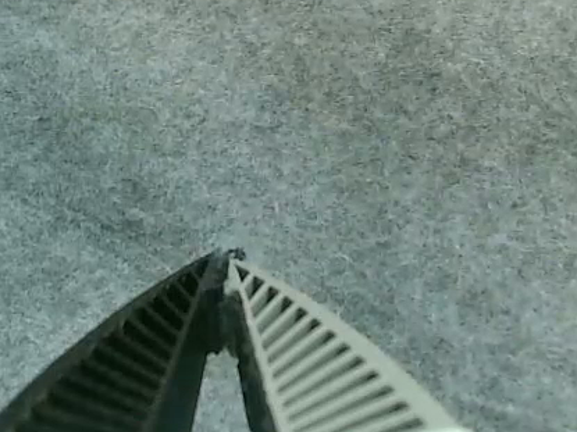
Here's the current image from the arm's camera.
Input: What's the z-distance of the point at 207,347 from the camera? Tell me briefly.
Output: I'd say 0.120 m.
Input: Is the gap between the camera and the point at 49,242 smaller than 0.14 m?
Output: Nope
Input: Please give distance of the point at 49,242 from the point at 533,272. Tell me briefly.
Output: Roughly 0.154 m in a straight line.
